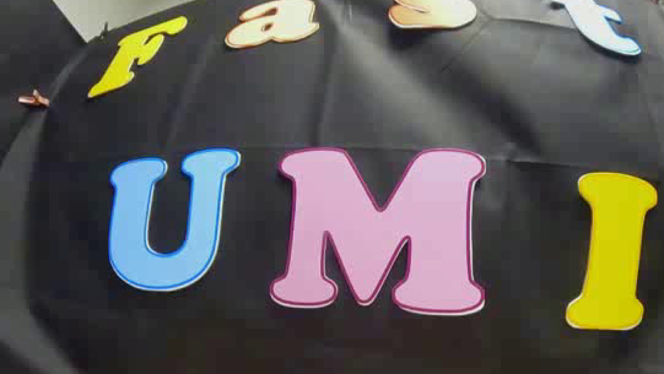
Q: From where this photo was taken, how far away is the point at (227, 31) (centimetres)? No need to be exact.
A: 112 cm.
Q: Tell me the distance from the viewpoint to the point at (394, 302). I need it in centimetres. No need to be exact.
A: 66 cm.
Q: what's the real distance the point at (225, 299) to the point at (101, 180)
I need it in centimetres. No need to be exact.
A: 55 cm.
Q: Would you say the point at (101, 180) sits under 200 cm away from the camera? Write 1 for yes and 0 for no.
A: 1
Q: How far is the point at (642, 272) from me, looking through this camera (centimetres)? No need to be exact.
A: 53 cm.
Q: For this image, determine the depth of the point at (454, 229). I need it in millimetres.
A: 672 mm.
